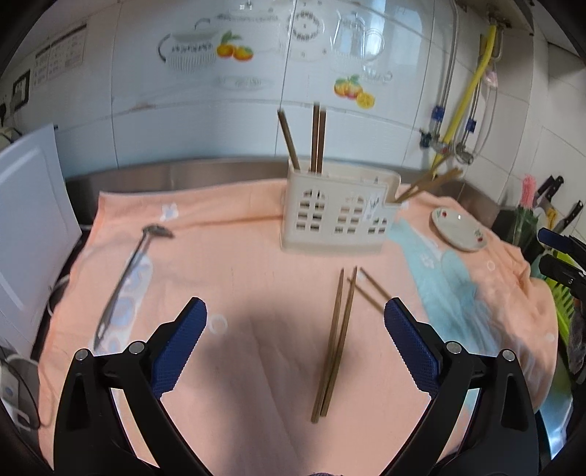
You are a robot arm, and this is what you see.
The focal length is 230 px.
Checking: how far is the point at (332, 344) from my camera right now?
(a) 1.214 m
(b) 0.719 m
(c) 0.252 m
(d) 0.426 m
c

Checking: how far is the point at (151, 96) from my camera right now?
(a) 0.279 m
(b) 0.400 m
a

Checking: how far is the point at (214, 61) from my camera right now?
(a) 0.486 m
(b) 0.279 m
b

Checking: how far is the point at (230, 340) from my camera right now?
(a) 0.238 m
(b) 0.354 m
a

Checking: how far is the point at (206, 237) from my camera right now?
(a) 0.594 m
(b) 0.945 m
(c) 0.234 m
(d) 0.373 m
d

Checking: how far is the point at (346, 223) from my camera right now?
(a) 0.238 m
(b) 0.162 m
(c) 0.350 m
c

